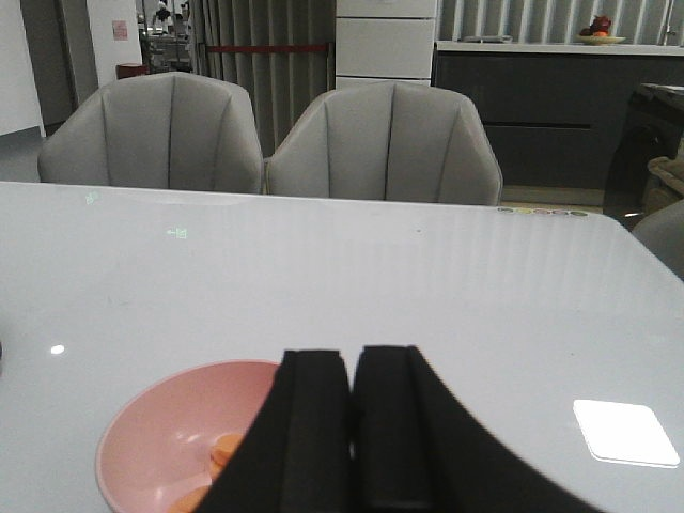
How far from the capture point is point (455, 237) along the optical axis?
761 mm

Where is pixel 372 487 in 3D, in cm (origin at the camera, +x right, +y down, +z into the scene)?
(0.4, 3.6, 7.9)

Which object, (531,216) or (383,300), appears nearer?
(383,300)

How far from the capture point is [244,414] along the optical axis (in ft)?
1.286

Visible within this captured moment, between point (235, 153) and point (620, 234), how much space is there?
736mm

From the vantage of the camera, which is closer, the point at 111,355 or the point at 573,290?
the point at 111,355

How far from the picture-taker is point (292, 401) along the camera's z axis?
0.303 feet

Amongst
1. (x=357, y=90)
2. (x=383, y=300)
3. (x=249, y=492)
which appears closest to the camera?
(x=249, y=492)

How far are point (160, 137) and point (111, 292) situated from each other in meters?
0.677

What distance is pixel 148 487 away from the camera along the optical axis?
1.106ft

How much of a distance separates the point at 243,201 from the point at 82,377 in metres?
0.493

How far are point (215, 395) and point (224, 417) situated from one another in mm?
17

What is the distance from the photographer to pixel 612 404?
0.429 meters

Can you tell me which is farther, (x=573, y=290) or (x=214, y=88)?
(x=214, y=88)

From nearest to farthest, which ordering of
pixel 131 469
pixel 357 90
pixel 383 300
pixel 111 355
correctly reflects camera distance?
1. pixel 131 469
2. pixel 111 355
3. pixel 383 300
4. pixel 357 90

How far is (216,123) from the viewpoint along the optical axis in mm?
1148

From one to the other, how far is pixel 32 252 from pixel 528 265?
65.1 centimetres

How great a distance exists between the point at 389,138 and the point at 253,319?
28.76 inches

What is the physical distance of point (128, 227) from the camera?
2.593ft

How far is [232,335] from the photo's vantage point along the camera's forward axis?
516mm

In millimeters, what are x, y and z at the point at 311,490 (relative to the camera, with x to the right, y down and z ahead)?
(-5, 33, 72)

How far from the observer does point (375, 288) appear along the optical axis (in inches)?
24.10

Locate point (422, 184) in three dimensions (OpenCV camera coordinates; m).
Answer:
(0.167, -0.134, 1.143)
